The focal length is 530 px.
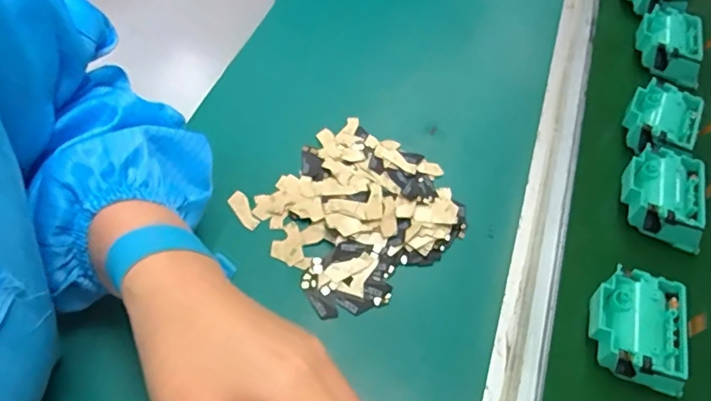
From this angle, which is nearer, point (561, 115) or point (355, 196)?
point (355, 196)

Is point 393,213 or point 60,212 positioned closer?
point 60,212

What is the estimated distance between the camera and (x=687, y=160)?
0.454 meters

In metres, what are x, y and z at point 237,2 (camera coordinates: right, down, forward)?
(-0.420, -0.718, 2.010)

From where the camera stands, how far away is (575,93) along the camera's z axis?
1.763ft

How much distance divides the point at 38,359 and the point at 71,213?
0.251 feet

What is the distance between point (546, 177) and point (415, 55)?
402 mm

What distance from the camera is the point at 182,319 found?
26.3 centimetres

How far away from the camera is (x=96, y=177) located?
1.028 ft

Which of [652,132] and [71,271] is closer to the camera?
[71,271]

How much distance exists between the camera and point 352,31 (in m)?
0.843

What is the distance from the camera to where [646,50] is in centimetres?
56.6

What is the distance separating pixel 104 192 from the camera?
313mm

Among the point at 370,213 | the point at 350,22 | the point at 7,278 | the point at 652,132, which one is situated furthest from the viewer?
the point at 350,22

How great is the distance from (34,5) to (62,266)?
0.136 meters

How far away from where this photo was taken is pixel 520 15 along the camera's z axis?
0.706 metres

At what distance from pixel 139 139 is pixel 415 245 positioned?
209mm

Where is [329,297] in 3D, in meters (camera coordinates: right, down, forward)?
(-0.018, 0.071, 0.396)

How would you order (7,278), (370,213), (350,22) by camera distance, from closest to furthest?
(7,278)
(370,213)
(350,22)

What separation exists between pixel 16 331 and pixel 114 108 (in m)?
0.136

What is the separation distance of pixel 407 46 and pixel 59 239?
60.7 centimetres

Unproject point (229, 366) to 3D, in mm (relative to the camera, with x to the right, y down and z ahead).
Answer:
(-56, 75, 248)

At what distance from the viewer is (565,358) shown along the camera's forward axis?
40.0 centimetres
